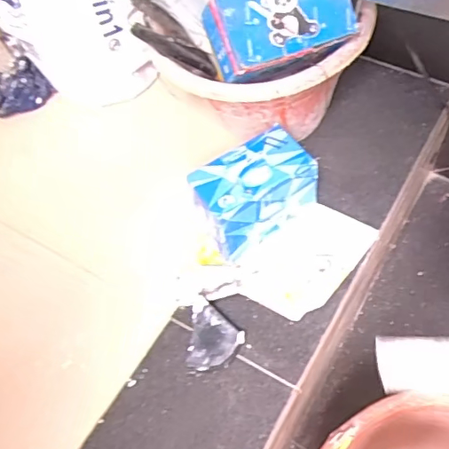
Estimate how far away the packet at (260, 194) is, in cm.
58.7
